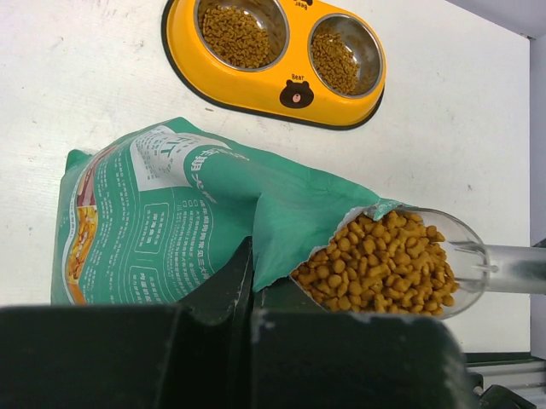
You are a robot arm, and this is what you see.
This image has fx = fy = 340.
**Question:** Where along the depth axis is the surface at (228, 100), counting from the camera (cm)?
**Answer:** It's roughly 49.1 centimetres from the lens.

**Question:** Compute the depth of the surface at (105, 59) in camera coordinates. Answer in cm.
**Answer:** 44.2 centimetres or so.

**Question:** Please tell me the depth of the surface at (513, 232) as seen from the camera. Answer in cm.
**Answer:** 69.7 centimetres.

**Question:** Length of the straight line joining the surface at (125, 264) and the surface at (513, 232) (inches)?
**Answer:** Around 30.9 inches, point to point.

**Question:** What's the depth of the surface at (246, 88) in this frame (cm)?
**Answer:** 47.7 centimetres.

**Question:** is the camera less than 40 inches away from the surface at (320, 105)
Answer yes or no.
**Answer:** yes

